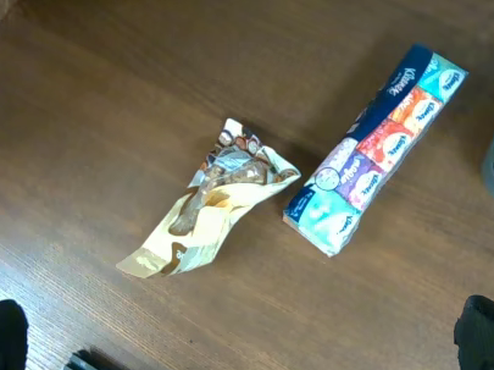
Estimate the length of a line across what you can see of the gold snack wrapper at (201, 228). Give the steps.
Physical size ≈ 17.3 cm
Edge pixels: (168, 273), (264, 147)
Size in the image = √((264 - 168)² + (273 - 147)²) = 158 px
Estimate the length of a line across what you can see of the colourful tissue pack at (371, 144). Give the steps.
Physical size ≈ 6.9 cm
Edge pixels: (350, 127), (399, 165)
Size in the image = √((399 - 350)² + (165 - 127)²) = 62 px
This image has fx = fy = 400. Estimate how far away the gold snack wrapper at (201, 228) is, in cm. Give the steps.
Distance from the camera = focal length · physical size / size in the image = 400 · 17.3 / 158 = 43.8 cm
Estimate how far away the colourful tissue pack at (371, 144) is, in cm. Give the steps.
Distance from the camera = focal length · physical size / size in the image = 400 · 6.9 / 62 = 44.5 cm
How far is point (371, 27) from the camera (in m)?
0.544
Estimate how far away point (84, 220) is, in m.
0.482
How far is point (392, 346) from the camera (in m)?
0.441
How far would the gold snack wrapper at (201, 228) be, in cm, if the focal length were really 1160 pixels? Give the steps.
Distance from the camera = focal length · physical size / size in the image = 1160 · 17.3 / 158 = 127.0 cm
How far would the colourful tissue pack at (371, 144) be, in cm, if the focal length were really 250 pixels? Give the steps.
Distance from the camera = focal length · physical size / size in the image = 250 · 6.9 / 62 = 27.8 cm
